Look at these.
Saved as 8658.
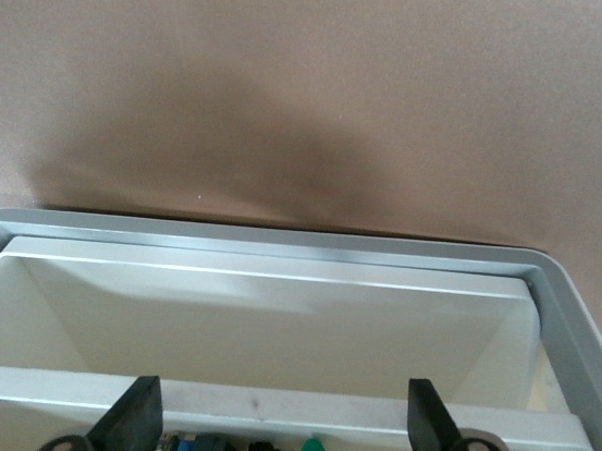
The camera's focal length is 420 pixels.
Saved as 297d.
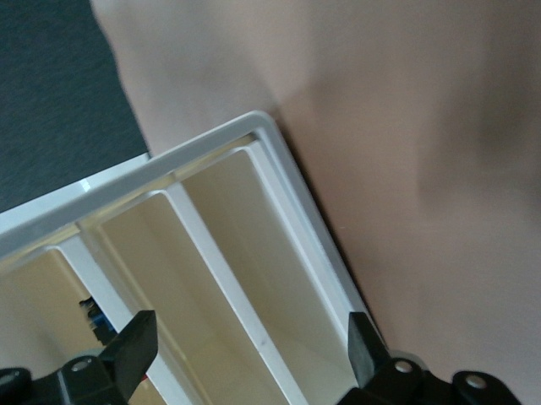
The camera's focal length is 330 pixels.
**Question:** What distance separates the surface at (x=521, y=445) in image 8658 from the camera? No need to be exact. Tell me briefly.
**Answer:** It's 5 in away.

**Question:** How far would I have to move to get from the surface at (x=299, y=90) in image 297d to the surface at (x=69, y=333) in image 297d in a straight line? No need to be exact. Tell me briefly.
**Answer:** Just about 10 in.

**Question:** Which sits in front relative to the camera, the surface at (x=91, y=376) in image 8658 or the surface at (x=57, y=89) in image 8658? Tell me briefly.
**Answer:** That's the surface at (x=91, y=376) in image 8658.

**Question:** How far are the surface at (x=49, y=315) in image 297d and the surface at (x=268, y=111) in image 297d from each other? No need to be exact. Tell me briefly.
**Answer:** 9 in or so.

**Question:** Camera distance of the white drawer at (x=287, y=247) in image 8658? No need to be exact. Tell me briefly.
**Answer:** The white drawer at (x=287, y=247) in image 8658 sits about 8 in away.

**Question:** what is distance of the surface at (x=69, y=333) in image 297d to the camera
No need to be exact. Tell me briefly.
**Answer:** 10 in.

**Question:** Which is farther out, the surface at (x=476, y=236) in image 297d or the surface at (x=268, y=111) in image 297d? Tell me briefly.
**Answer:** The surface at (x=268, y=111) in image 297d sits farther back.

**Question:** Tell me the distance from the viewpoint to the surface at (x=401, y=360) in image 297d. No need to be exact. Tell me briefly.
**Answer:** The depth is 4 in.

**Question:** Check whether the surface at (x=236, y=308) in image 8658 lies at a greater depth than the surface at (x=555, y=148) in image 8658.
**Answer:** Yep

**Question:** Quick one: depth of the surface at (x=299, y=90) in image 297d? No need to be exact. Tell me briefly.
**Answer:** 9 in from the camera.

